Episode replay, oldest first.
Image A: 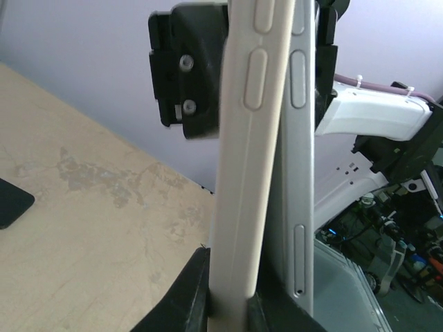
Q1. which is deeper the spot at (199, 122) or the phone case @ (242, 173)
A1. the spot at (199, 122)

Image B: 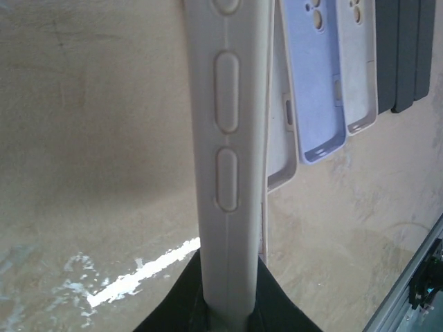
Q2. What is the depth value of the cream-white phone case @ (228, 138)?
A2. approx. 47 mm

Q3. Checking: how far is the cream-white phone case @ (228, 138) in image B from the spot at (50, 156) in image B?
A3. approx. 106 mm

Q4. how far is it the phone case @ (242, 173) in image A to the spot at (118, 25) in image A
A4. approx. 714 mm

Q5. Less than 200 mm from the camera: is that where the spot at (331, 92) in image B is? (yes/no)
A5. no

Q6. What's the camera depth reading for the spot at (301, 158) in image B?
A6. approx. 229 mm

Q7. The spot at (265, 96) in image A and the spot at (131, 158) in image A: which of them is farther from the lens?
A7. the spot at (131, 158) in image A

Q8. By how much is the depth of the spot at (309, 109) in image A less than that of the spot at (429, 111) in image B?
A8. 423 mm

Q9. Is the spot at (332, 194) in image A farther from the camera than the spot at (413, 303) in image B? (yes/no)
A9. no

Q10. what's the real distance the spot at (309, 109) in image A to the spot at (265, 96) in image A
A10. approx. 17 mm

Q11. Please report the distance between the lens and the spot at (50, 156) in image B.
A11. approx. 120 mm

